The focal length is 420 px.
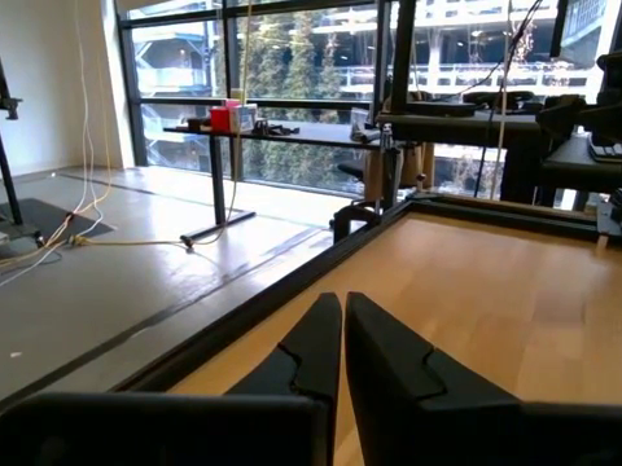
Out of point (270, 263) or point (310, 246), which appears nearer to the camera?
point (270, 263)

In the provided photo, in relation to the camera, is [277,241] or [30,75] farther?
[30,75]

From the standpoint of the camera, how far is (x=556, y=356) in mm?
400

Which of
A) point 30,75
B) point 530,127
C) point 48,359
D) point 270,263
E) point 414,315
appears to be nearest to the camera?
point 414,315

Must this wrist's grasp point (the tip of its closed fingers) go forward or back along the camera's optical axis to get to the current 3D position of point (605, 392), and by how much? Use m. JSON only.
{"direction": "forward", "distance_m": 0.244}

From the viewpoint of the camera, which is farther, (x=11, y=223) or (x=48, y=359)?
(x=11, y=223)

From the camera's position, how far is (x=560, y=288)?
1.728ft

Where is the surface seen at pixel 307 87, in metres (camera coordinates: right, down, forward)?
(-0.031, -1.204, 3.481)

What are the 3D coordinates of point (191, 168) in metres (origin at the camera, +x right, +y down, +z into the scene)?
(-1.285, -0.684, 4.442)

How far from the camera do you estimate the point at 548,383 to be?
1.192 feet

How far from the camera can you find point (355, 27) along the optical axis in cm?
317.1

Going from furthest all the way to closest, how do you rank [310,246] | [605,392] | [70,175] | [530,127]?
[70,175] → [310,246] → [530,127] → [605,392]

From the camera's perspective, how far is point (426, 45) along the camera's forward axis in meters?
3.014

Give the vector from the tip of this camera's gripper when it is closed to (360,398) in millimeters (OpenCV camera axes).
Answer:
(4, 11, -30)

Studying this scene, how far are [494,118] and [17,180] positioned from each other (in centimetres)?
450.8

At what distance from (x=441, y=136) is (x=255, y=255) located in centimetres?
169.7

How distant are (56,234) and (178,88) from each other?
6.932ft

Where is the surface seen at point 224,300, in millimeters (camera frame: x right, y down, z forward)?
(-434, 341, 2085)

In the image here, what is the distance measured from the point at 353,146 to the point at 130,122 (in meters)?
3.474

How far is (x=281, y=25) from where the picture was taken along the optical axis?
3441 mm

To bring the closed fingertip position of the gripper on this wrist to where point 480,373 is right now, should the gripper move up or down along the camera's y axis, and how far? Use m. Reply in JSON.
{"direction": "down", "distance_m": 0.105}

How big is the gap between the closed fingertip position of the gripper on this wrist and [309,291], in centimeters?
40.3

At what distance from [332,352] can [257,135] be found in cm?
231.0

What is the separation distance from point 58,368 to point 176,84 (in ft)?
11.116

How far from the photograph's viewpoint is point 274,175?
397.0cm

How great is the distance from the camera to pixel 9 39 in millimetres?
3746

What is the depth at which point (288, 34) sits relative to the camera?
11.260 feet
